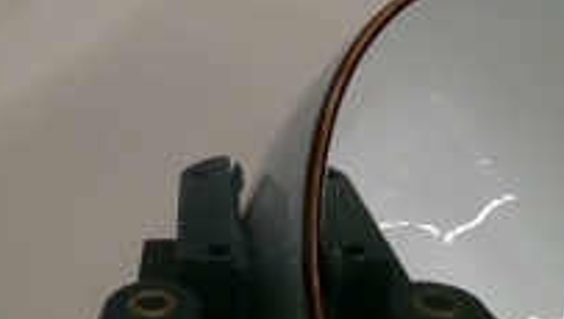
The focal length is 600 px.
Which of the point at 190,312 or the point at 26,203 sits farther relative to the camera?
the point at 26,203

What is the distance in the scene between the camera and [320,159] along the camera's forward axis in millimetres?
73

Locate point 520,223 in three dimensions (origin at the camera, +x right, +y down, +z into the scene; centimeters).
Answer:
(4.7, 1.3, 12.9)

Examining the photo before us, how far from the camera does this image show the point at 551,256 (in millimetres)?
128

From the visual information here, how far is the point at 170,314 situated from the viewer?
0.194 feet

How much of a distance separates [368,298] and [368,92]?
53 mm

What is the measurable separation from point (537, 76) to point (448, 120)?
0.017 m

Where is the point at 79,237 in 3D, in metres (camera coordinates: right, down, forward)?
(-0.047, 0.018, 0.135)

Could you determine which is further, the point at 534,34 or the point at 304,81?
the point at 304,81

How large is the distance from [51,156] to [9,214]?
0.018 m

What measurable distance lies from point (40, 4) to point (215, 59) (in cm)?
5.0

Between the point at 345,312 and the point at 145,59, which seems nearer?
the point at 345,312

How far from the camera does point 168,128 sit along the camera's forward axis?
15.6 centimetres

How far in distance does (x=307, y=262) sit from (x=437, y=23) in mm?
56

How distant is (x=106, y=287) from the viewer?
13.3 cm

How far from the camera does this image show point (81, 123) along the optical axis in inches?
5.76

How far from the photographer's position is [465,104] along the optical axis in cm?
11.8

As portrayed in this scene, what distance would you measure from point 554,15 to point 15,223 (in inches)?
4.52

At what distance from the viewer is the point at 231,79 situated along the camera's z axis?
171mm

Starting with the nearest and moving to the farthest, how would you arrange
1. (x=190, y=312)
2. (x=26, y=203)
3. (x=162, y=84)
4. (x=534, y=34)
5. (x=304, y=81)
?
(x=190, y=312) → (x=534, y=34) → (x=26, y=203) → (x=162, y=84) → (x=304, y=81)

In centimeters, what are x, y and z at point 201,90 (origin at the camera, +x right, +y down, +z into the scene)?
(-2.3, -1.9, 16.6)

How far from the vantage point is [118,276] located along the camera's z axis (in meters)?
0.135

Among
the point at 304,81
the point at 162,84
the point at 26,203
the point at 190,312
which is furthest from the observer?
the point at 304,81
